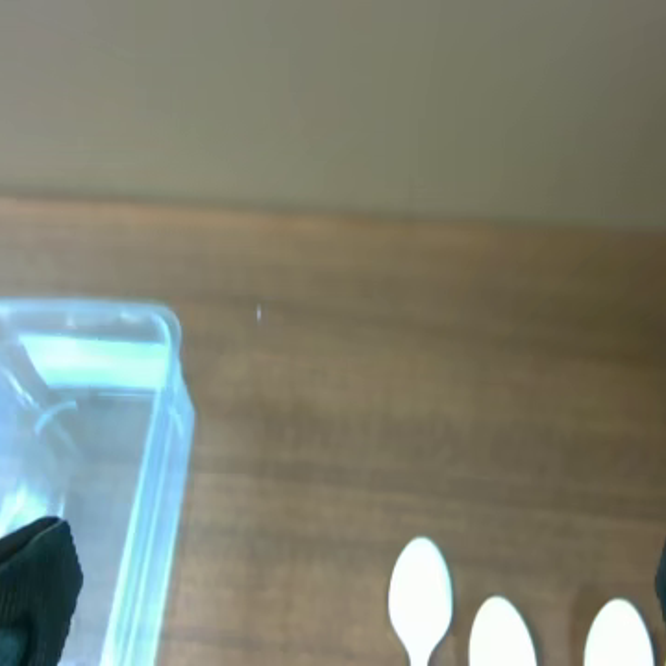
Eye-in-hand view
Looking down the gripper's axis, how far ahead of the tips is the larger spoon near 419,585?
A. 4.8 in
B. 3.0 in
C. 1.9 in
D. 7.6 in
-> D
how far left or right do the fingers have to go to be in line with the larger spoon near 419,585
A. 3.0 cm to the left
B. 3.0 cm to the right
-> B
